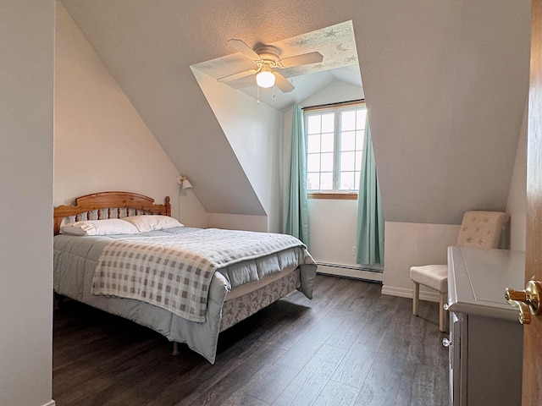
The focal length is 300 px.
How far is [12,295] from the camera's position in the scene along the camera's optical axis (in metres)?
1.39

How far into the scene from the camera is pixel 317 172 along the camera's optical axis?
4652mm

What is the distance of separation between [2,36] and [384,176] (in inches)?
124

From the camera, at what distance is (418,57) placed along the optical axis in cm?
231

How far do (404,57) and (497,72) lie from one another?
659mm

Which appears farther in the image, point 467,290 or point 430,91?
point 430,91

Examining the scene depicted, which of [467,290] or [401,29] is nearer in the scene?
[467,290]

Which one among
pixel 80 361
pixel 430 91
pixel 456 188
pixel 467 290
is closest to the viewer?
pixel 467 290

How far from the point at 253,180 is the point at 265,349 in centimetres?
243

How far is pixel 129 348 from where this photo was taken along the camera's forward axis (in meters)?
2.28

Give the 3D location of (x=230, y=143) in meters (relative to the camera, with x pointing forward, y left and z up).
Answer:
(3.82, 0.50, 0.75)

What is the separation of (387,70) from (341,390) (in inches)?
92.4

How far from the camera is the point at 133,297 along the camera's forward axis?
7.55 ft

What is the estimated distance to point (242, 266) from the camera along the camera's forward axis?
2.36m

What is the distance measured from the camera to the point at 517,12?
6.17 feet

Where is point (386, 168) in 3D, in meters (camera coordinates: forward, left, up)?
(3.22, -1.22, 0.36)

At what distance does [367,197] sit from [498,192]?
1.41 meters

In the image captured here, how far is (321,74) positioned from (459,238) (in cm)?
265

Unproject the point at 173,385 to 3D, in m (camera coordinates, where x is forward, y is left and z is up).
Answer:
(1.84, 0.59, -1.10)

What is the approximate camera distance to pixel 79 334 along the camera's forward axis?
249cm

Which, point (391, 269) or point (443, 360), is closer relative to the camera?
point (443, 360)

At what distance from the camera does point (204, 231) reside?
355 cm

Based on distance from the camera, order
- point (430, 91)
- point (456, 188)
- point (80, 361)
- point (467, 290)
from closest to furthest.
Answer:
point (467, 290)
point (80, 361)
point (430, 91)
point (456, 188)
